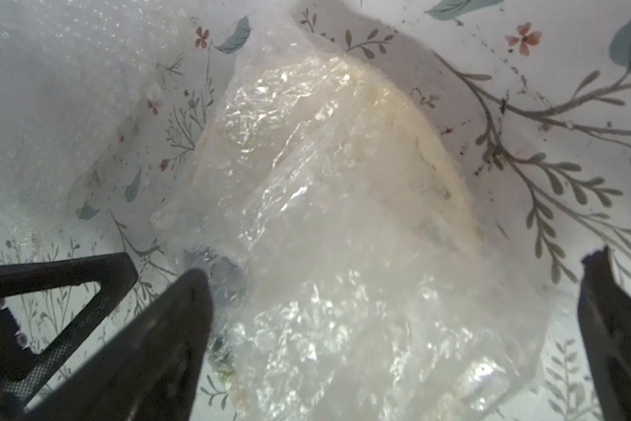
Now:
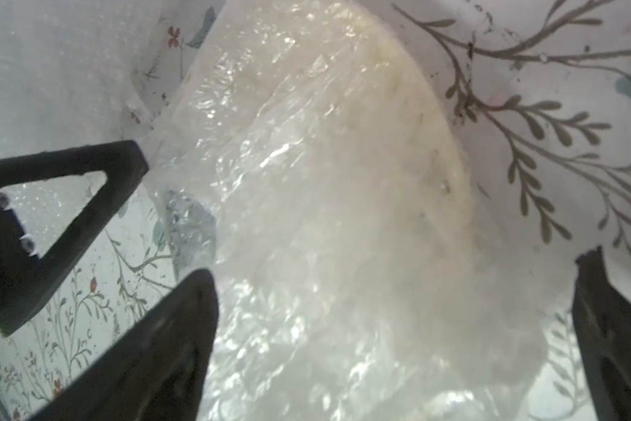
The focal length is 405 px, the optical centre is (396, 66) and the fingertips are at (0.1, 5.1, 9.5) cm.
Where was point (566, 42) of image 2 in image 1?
[590, 115]
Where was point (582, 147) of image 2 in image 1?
[596, 207]
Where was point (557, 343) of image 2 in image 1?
[555, 368]
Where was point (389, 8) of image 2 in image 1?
[428, 54]
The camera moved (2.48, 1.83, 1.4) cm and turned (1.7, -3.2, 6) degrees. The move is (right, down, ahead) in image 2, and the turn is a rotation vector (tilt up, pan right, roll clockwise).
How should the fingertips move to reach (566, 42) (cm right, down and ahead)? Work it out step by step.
Match in image 1: (590, 115)
Lens distortion: small, but non-square pixels can throw off triangulation
Depth by eye ≈ 11.7 cm
Right of the camera = (x − centre x) × depth / focal length = (566 − 396) × 11.7 / 405 = 4.9 cm
Down from the camera = (y − centre y) × depth / focal length = (42 − 66) × 11.7 / 405 = -0.7 cm
From the fingertips = (right, down, depth) − fingertips = (4.9, -0.7, 11.7) − (0.1, 5.1, 9.5) = (4.8, -5.8, 2.2) cm
Between the fingers? no
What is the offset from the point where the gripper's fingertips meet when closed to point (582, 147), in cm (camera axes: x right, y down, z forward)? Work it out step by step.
Match in image 1: (596, 207)
Lens distortion: small
Without the rotation = (596, 207) rotated by (-1.7, 3.2, -6) degrees = (642, 201)
Parallax in x = 642 − 582 = 60 px
Pixels from centre = 642 − 396 = 246 px
Depth = (focal length × move right − pixels from centre × move ahead) / parallax = (405 × 2.48 − 246 × 1.4) / 60 = (1004.4 − 344.4) / 60 = 660 / 60 = 11.0 cm
Right of the camera ≈ 5.0 cm
Down from the camera ≈ 2.0 cm
From the fingertips = (right, down, depth) − fingertips = (5.0, 2.0, 11.0) − (0.1, 5.1, 9.5) = (4.9, -3.1, 1.5) cm
Between the fingers? no
